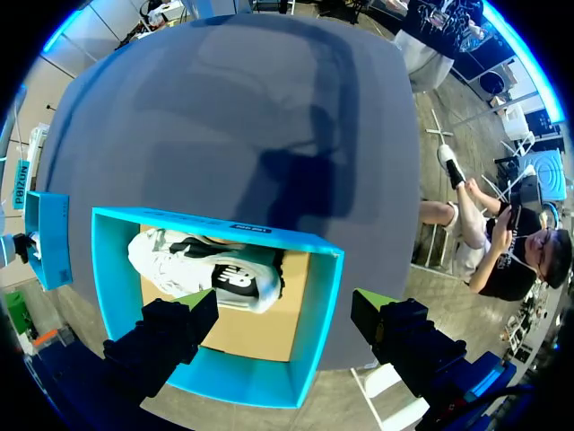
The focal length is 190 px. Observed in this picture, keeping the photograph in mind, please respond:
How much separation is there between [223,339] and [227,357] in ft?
0.150

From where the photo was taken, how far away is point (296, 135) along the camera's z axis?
33.3 cm

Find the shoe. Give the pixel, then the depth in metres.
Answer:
[211,269], 0.229 metres

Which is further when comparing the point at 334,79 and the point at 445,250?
the point at 445,250

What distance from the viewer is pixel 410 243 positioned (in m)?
0.355

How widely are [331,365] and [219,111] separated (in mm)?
626

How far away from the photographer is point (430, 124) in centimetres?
116.4

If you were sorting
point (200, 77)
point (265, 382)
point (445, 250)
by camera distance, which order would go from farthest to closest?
1. point (445, 250)
2. point (200, 77)
3. point (265, 382)

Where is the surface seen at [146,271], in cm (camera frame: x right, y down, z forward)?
(-23.3, 8.7, 24.7)

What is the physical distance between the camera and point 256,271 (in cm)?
23.8

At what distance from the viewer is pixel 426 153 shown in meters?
1.162

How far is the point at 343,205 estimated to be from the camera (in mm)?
342

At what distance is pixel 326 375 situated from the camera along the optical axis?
3.820 feet

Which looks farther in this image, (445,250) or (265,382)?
(445,250)

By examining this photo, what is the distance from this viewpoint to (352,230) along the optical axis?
1.130ft

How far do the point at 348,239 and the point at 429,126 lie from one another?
1655 millimetres

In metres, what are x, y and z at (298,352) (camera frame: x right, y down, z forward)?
(0.023, 0.243, 0.287)

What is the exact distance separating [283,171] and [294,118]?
0.112m
